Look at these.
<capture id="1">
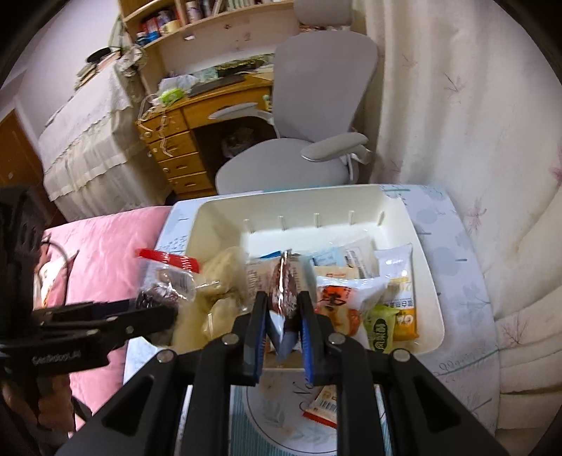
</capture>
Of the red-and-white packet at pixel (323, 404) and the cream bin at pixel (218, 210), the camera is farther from the cream bin.
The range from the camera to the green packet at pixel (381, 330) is 220 mm.
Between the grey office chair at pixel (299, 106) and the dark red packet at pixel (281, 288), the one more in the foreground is the dark red packet.
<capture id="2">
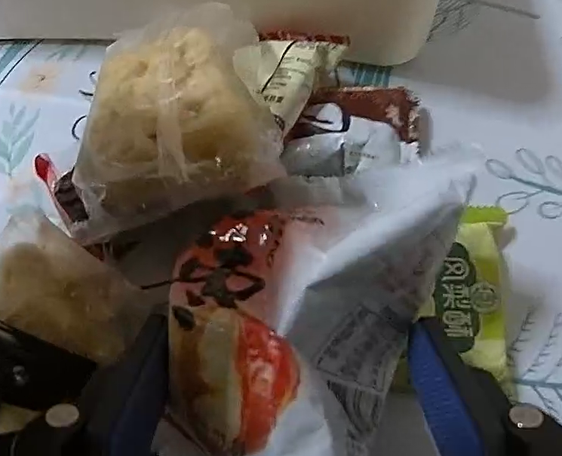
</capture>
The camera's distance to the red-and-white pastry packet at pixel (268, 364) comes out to 91 mm.
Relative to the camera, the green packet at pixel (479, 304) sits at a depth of 140 mm.
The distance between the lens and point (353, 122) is 172 mm.
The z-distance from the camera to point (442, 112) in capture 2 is 198 mm.
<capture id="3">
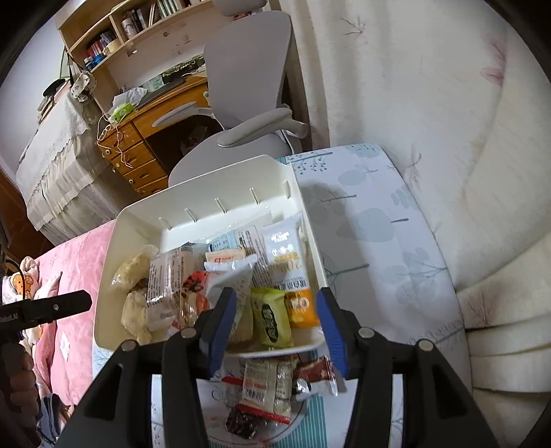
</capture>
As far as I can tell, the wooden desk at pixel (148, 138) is 999 mm from the camera.
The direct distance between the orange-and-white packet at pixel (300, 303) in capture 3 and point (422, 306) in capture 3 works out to 165 mm.
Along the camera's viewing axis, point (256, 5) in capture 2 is 186 mm out.
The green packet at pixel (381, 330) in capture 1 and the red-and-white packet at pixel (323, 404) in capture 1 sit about 119 mm from each other.
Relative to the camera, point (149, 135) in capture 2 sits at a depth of 136 mm.
